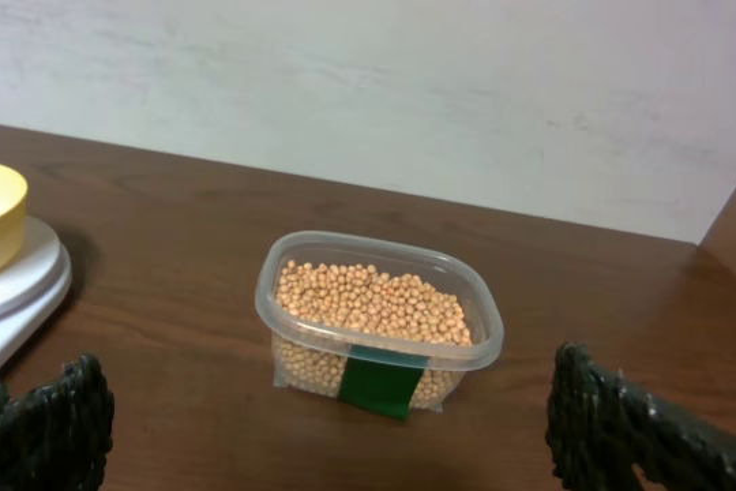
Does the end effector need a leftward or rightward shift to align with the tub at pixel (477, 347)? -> right
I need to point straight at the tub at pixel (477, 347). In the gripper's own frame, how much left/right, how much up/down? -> 9.1 centimetres to the right, 9.2 centimetres down
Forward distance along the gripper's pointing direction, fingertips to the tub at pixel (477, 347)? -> 14.0 centimetres
